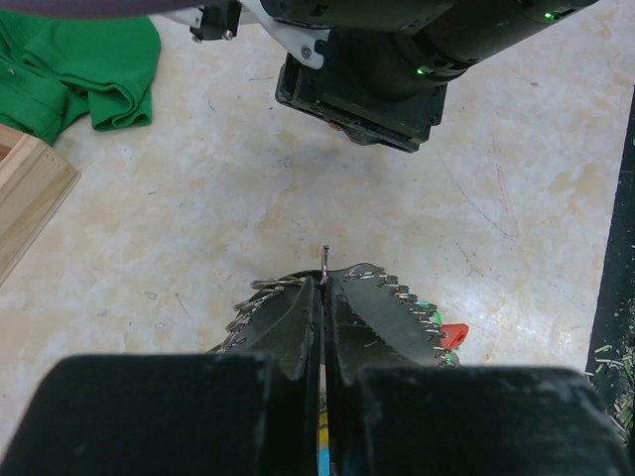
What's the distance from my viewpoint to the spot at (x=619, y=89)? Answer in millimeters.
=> 356
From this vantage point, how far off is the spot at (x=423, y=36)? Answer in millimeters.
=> 164
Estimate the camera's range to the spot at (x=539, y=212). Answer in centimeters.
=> 31
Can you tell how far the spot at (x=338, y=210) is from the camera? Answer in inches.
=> 13
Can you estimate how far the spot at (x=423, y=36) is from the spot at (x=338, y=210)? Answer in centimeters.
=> 17
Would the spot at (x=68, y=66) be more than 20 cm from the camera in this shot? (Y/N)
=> Y
